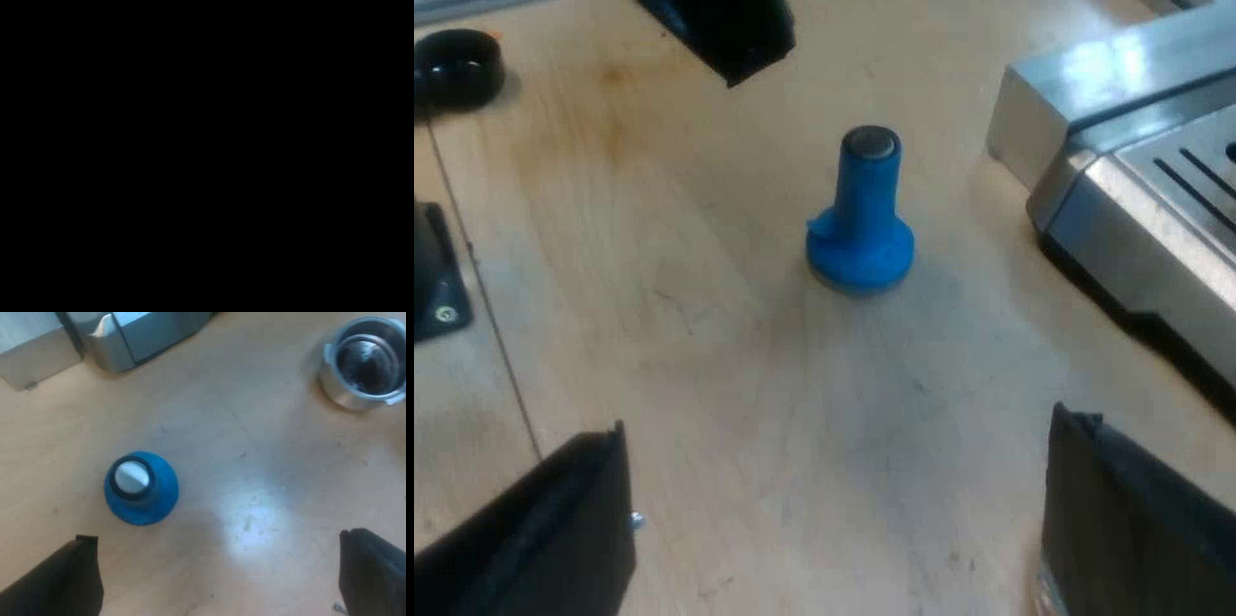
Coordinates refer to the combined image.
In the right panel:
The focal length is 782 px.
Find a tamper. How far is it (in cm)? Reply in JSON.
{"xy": [861, 212], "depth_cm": 33.2}
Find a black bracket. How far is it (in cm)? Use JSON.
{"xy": [434, 276], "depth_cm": 33.9}
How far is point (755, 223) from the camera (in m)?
0.381
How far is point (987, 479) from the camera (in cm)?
30.3
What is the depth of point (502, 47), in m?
0.455
